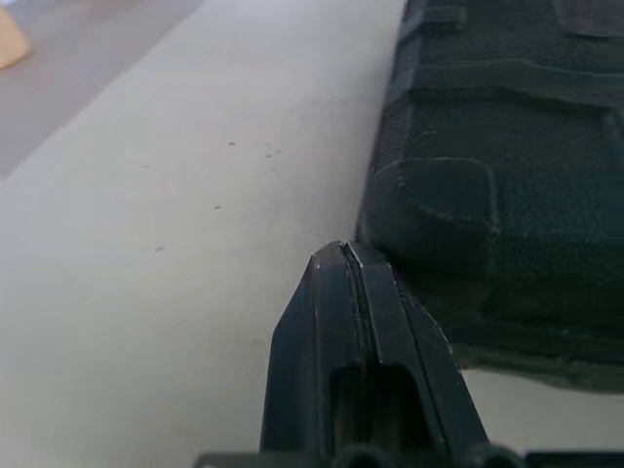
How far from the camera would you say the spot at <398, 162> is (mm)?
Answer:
around 93 mm
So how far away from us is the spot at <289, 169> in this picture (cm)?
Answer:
around 16.2 cm
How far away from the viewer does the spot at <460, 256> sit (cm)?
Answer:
around 7.6 cm
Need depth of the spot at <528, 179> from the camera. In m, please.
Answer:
around 0.085 m
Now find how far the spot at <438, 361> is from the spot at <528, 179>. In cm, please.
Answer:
around 4.9 cm
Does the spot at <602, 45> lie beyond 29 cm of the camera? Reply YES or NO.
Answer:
NO
